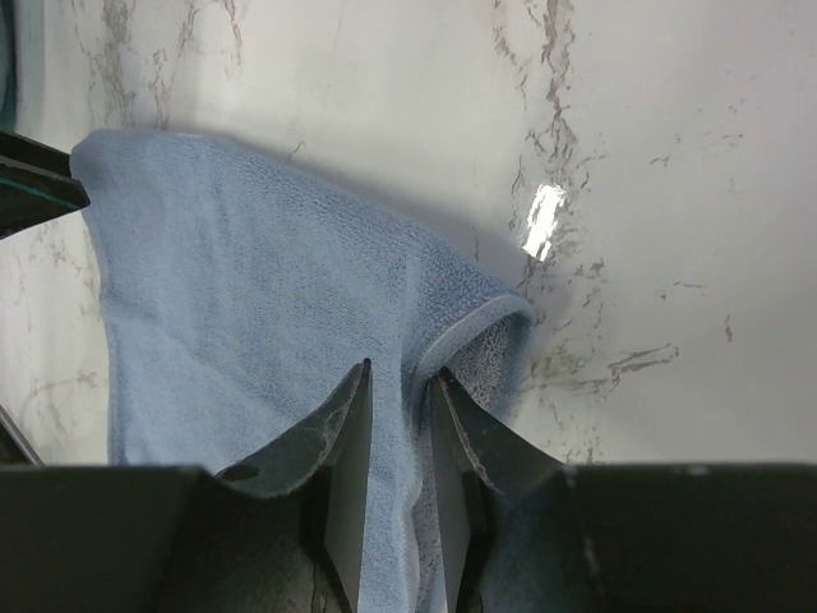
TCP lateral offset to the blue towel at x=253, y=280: left: 0.06 m
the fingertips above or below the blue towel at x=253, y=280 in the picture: below
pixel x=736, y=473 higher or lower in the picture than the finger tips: lower
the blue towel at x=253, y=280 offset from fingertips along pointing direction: 0.07 m
